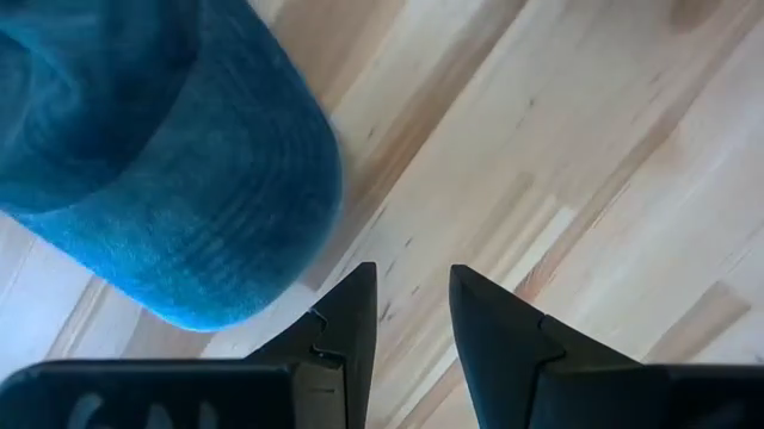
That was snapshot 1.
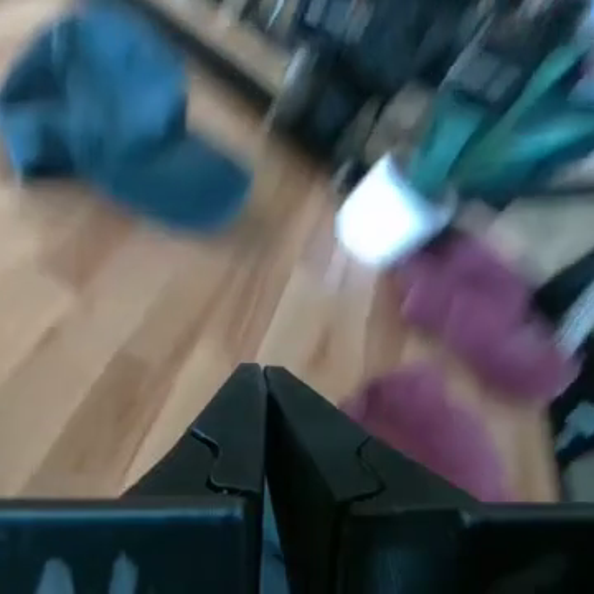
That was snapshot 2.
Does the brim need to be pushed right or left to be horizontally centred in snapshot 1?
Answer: right
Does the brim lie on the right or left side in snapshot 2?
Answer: left
